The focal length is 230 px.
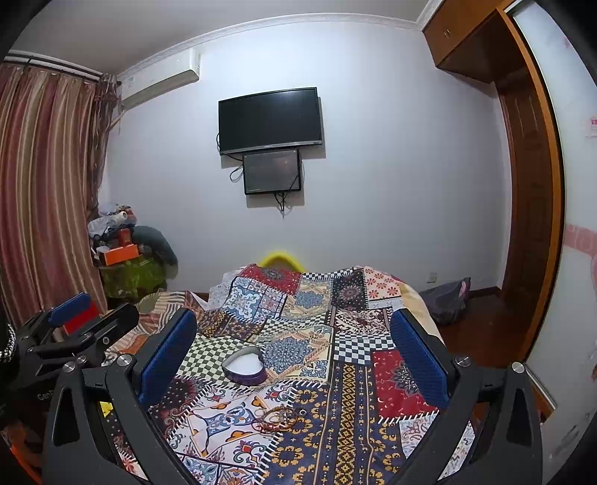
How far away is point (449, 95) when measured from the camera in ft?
4.096

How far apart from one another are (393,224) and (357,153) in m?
0.575

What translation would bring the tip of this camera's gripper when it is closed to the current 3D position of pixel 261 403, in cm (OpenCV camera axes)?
(-5.2, 23.6, 20.1)

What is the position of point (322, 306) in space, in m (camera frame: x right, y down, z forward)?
(0.114, 0.215, 0.807)

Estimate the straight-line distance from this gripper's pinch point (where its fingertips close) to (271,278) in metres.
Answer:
0.863

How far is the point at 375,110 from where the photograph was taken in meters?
1.382

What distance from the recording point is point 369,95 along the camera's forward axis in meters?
1.358

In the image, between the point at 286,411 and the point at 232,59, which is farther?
the point at 232,59

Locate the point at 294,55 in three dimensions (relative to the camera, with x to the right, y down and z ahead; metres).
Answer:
(0.028, -1.480, 1.326)

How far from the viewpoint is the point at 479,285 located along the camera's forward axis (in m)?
1.589

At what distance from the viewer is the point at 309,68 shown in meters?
1.349

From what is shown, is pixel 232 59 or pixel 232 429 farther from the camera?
pixel 232 59

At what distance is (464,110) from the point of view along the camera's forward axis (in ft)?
4.122

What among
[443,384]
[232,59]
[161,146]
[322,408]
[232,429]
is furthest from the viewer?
[161,146]

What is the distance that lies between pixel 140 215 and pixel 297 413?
207.5cm

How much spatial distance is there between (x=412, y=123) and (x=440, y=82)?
22.22 inches

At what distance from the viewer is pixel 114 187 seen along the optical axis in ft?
5.688

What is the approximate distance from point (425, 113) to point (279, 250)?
157.6 centimetres

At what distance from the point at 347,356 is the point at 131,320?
1.447 feet

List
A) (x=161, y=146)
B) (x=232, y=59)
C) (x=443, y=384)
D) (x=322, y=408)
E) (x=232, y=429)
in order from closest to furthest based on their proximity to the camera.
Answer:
1. (x=443, y=384)
2. (x=232, y=429)
3. (x=322, y=408)
4. (x=232, y=59)
5. (x=161, y=146)

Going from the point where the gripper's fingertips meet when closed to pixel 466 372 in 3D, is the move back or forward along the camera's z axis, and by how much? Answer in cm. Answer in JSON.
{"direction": "back", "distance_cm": 7.5}

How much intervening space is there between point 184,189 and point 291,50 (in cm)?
141.3

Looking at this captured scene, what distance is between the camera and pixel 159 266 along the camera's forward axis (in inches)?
67.96

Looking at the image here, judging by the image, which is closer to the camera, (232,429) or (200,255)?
(232,429)

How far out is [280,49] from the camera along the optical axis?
4.329 feet

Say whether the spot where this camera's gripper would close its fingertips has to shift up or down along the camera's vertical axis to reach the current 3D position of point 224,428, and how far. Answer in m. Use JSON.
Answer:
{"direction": "down", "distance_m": 0.244}

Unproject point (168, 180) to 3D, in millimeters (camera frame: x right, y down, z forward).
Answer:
(-1009, -545, 1667)
